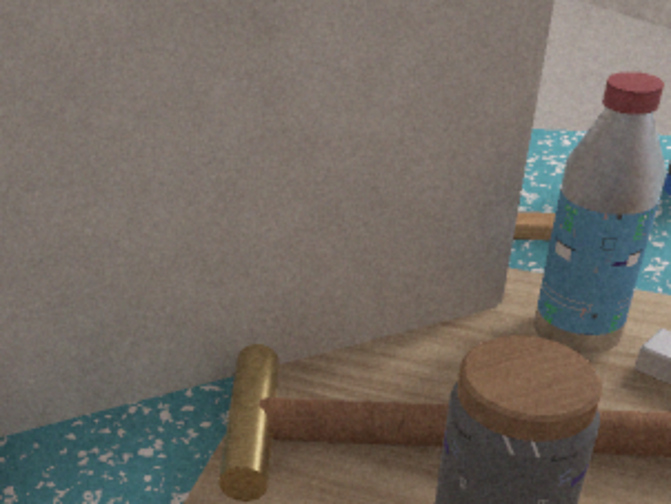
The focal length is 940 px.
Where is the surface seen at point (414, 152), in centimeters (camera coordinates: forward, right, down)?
(57.7, 4.5, -5.8)

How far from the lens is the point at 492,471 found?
41.9 centimetres

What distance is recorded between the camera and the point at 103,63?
1.522ft

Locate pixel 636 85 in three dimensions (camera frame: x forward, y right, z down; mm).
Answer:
(563, 165, -90)

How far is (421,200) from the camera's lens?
597 mm

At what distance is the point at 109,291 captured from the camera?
1.729 feet

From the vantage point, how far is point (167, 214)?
1.707ft

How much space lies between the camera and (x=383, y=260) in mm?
608

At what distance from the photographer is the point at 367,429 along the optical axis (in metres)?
0.53

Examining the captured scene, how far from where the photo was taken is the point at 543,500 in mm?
423

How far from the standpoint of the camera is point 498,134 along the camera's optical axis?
0.60 metres
